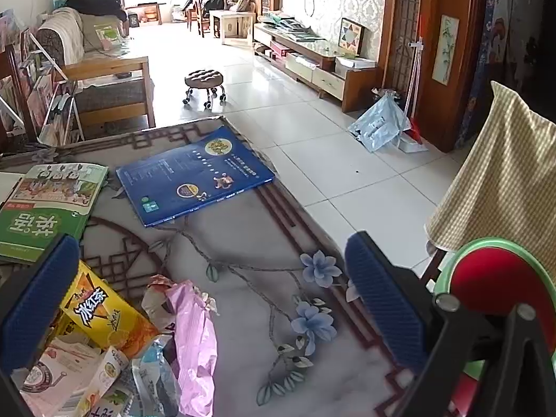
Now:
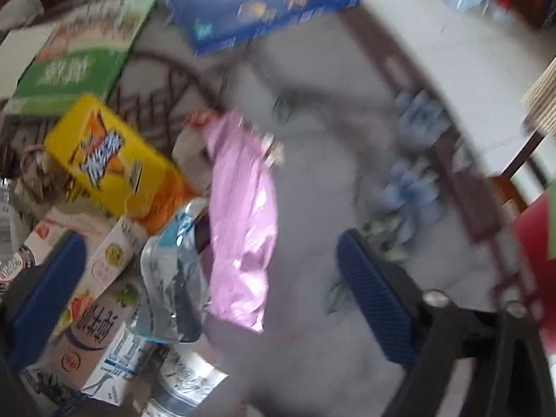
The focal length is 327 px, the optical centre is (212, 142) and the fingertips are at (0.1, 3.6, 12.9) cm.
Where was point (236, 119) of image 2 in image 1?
[189, 286]
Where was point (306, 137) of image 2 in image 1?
[232, 292]
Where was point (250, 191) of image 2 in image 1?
[200, 328]
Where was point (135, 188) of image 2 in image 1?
[115, 327]
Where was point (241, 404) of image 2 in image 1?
out of view
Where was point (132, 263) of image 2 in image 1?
[120, 376]
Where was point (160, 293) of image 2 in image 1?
[150, 389]
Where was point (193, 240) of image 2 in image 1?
[164, 358]
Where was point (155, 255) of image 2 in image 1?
[143, 367]
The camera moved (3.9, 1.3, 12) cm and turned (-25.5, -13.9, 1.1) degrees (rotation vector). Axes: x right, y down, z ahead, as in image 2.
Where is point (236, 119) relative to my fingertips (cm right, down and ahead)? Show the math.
Same point in image 1: (189, 286)
Lens distortion: too large to triangulate
Depth by eye ~ 19.1 cm
Right of the camera = (x - centre x) * depth / focal length = (236 - 212) * 19.1 / 327 = 1.4 cm
Down from the camera = (y - centre y) * depth / focal length = (119 - 142) * 19.1 / 327 = -1.3 cm
Offset = (right, down, depth) - fingertips = (1.4, -1.3, 19.1) - (0.1, 3.6, 12.9) = (1.3, -4.9, 6.2) cm
Would the fingertips close on that exact spot? no
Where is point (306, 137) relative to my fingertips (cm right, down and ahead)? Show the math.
Same point in image 1: (232, 292)
Lens distortion: too large to triangulate
Depth by eye ~ 30.1 cm
Right of the camera ~ 8.9 cm
Down from the camera ~ -0.4 cm
Offset = (right, down, depth) - fingertips = (8.9, -0.4, 30.1) - (0.1, 3.6, 12.9) = (8.8, -4.0, 17.2) cm
Would the fingertips close on that exact spot? no
